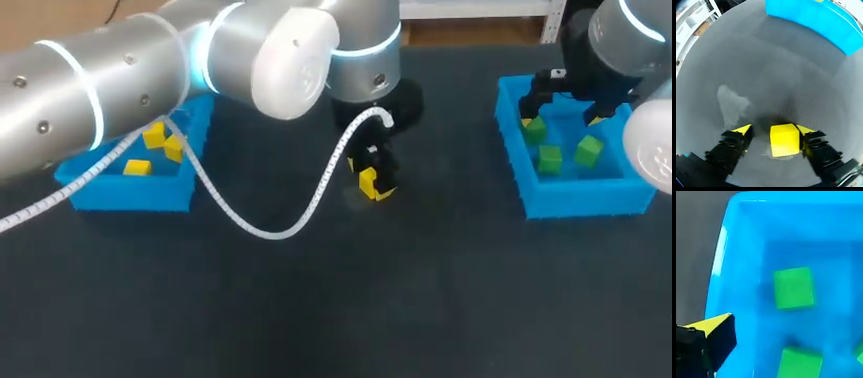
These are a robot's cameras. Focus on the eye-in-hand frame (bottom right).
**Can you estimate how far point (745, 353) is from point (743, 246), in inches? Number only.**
4

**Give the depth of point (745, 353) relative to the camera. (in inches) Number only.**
7

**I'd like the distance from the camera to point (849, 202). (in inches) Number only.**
4

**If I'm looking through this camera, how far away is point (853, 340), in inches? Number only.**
6

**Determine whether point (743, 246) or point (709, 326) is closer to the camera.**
point (709, 326)

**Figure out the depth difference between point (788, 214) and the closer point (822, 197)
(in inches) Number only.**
1

